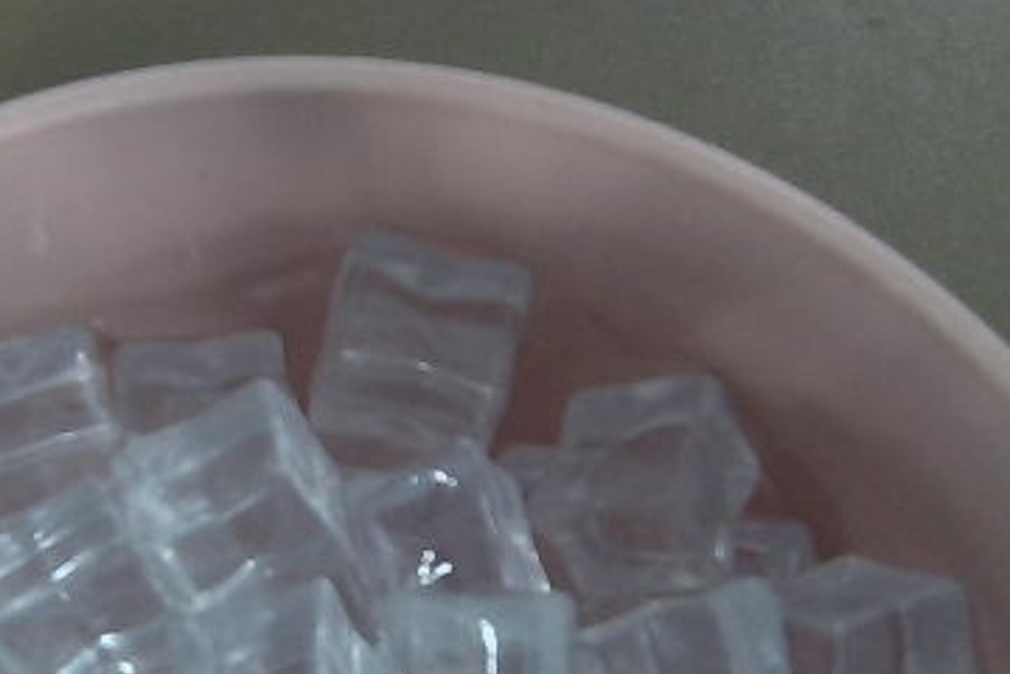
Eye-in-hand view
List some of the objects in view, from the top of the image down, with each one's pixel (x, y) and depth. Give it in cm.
clear plastic ice cube: [416, 355]; 16.9 cm
clear plastic ice cube: [155, 383]; 18.1 cm
clear plastic ice cube: [239, 492]; 16.6 cm
clear plastic ice cube: [450, 520]; 17.0 cm

